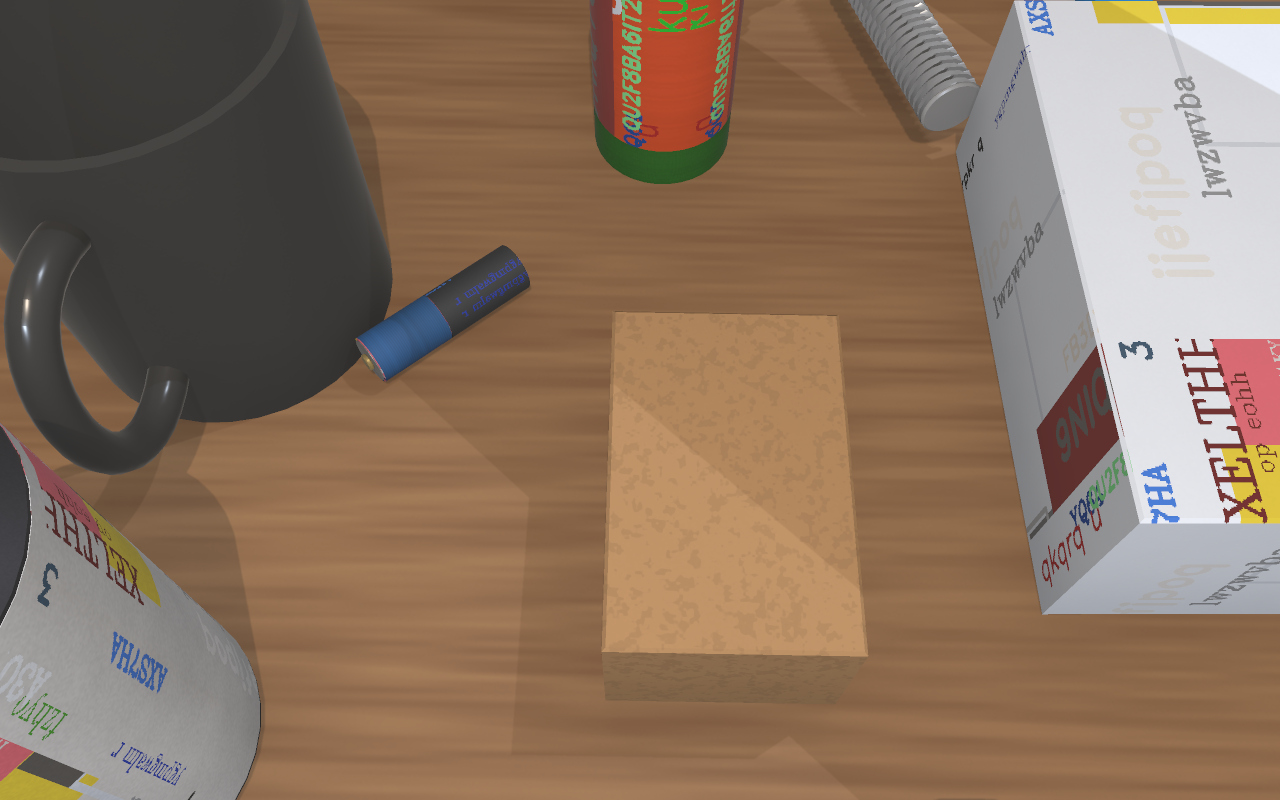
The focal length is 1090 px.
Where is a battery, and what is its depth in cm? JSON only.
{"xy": [442, 313], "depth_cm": 30.0}
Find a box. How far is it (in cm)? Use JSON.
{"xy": [730, 511], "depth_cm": 24.0}
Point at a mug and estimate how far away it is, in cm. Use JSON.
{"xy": [181, 222], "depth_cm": 22.9}
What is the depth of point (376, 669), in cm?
26.6
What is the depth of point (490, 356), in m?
0.31
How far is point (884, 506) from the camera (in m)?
0.29
